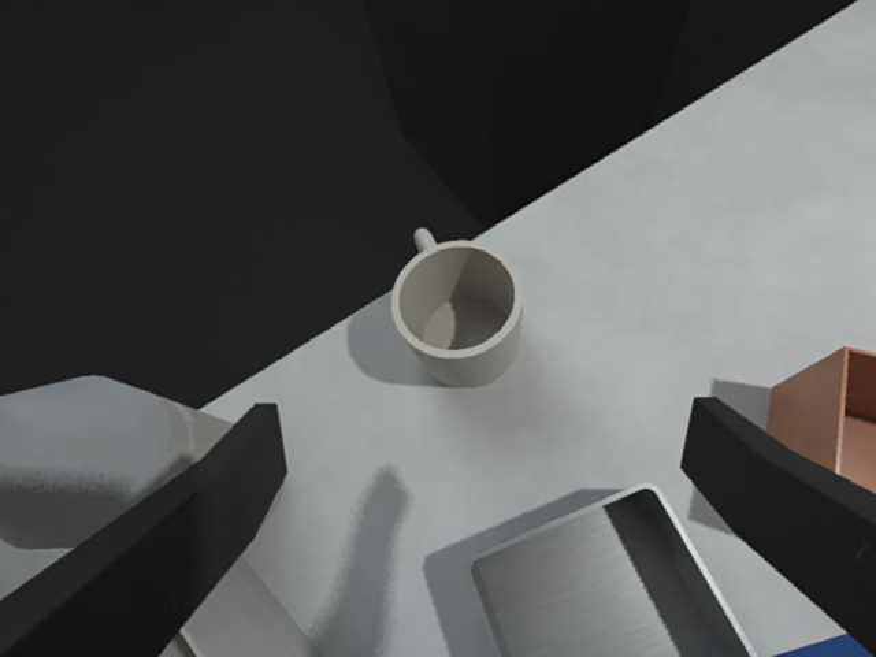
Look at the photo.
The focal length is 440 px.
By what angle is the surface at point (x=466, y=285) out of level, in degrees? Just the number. 87
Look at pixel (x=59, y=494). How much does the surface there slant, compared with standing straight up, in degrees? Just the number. 31
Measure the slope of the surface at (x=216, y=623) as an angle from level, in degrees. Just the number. 90
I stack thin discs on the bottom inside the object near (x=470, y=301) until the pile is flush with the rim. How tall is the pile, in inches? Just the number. 2.2
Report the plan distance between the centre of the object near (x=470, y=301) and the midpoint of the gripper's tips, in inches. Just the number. 3.8
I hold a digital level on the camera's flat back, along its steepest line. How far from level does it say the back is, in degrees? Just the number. 26
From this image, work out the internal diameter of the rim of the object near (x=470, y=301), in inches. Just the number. 2.5
